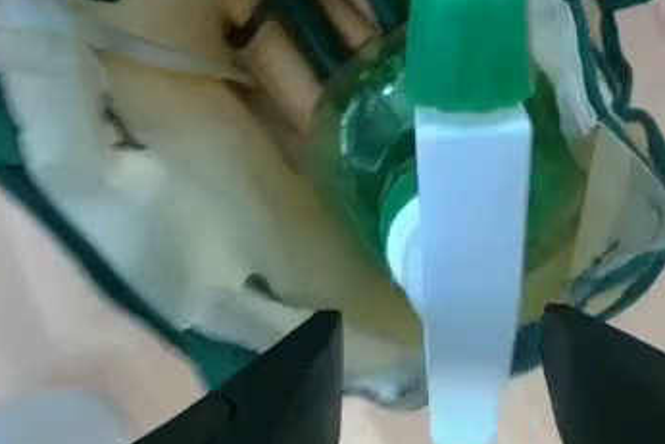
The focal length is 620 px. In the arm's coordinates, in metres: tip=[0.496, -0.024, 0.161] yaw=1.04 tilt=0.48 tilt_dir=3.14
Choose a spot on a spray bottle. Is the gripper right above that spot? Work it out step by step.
Spray bottle: at (462, 156)
Spot straight below the gripper: (501, 286)
Offset right in the picture ≈ 0.008 m, ignoring height (the point only appears left of the landing spot because of the viewpoint)
Offset up in the picture ≈ 0.027 m
Picture right, in the arm's axes = (cos(yaw), sin(yaw)) = (cos(1.04), sin(1.04)) = (0.506, 0.862)
Picture up, in the arm's axes = (-sin(yaw), cos(yaw)) = (-0.862, 0.506)
Move = offset right * picture right + offset up * picture up = 0.008 * (0.506, 0.862) + 0.027 * (-0.862, 0.506) = (-0.019, 0.021) m
Goal = tip + move = (0.496, -0.024) + (-0.019, 0.021) = (0.477, -0.003) m
Length of the move = sqrt((-0.019)^2 + 0.021^2) = 0.028 m
Lined up (within 0.02 m)? 0.028 >= 0.02, so no
